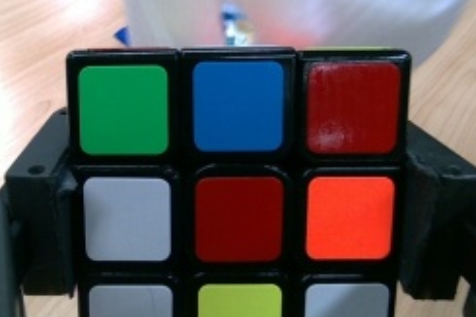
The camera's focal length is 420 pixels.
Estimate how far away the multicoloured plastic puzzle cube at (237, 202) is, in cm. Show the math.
Real size ≈ 6.2 cm
Edges: (74, 202), (401, 202)
Size in pixels = 401 - 74 = 327 px
Distance = focal length * real size / size in pixels = 420 * 6.2 / 327 = 8.0 cm
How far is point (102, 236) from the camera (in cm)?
8.1
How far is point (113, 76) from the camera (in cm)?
7.8
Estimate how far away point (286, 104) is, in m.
0.078
